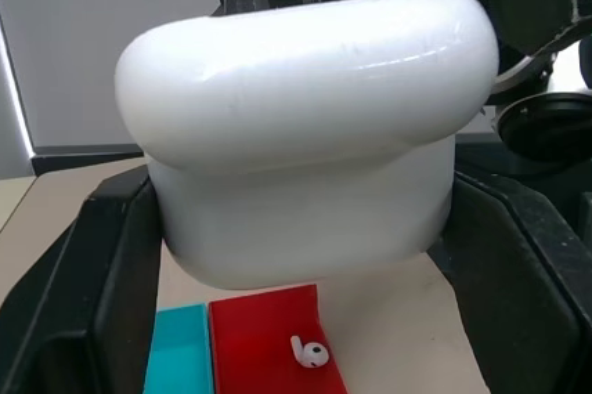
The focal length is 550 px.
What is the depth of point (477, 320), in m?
0.080
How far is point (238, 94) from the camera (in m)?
0.070
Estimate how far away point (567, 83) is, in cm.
31.9
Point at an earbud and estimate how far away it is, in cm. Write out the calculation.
Pixel: (313, 355)
Endpoints: (291, 348), (327, 360)
Size in pixels = sqrt((327 - 291)^2 + (360 - 348)^2) = 38 px
True size: about 2.2 cm
Depth = focal length * true size / size in pixels = 550 * 2.2 / 38 = 31.8 cm
